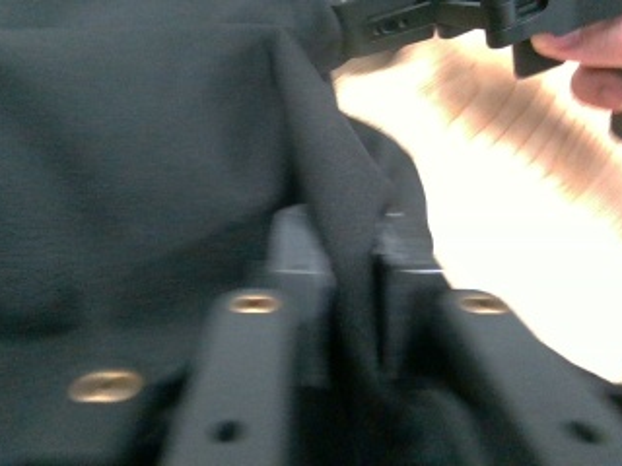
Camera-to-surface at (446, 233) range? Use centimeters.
approx. 17.9 centimetres
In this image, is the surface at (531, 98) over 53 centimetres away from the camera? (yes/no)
no
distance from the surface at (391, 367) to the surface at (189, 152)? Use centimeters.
approx. 9.6 centimetres
